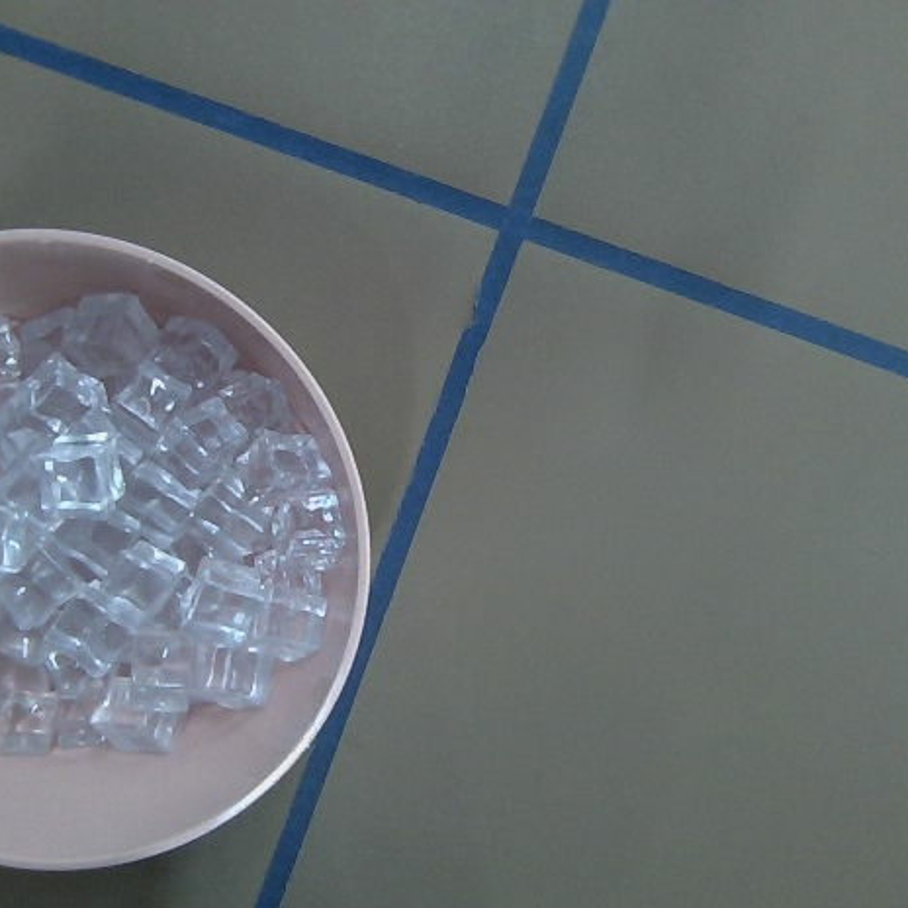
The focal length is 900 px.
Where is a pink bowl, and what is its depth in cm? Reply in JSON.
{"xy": [73, 807], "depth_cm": 31.9}
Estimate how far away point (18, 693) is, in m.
0.34
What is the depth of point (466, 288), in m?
0.37
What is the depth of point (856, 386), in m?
0.37
